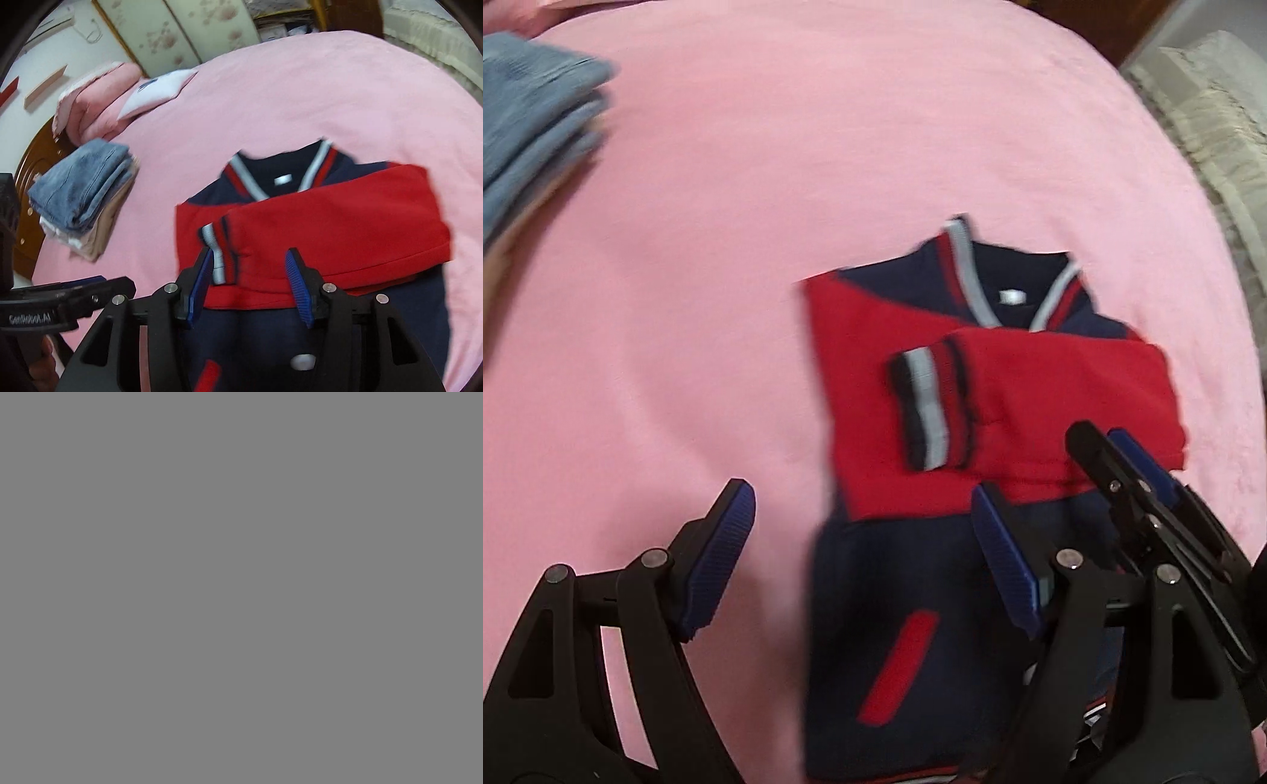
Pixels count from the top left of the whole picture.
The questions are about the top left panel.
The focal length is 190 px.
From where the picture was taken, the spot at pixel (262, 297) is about 13 cm away.
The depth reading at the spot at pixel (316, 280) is 8 cm.
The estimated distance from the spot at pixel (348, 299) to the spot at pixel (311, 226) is 8 cm.
